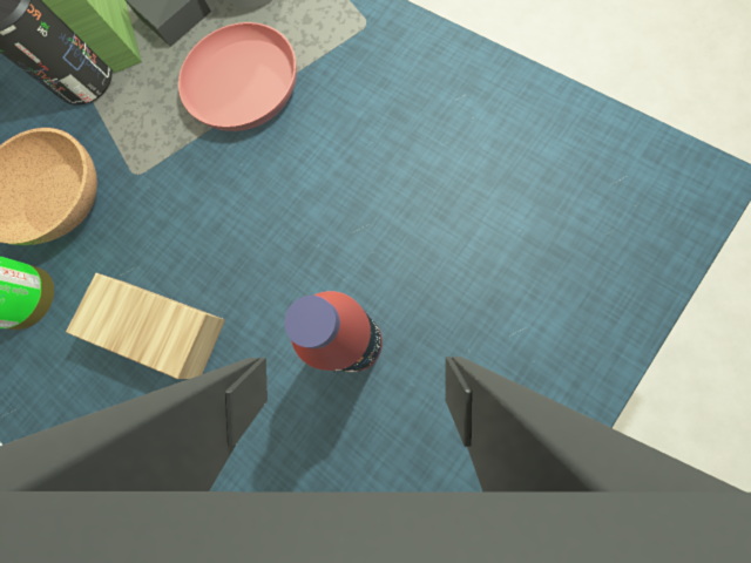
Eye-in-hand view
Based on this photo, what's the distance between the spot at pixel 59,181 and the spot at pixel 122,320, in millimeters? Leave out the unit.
217
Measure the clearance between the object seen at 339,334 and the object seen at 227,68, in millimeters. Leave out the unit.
229
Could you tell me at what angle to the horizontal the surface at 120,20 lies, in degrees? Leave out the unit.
90
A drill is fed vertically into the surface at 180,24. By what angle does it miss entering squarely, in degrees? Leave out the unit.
90
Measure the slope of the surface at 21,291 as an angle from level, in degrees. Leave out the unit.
90
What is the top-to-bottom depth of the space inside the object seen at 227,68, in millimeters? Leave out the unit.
17
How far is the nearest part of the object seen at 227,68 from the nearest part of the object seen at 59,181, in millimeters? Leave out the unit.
114
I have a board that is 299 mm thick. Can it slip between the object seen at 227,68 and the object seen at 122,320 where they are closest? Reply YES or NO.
NO
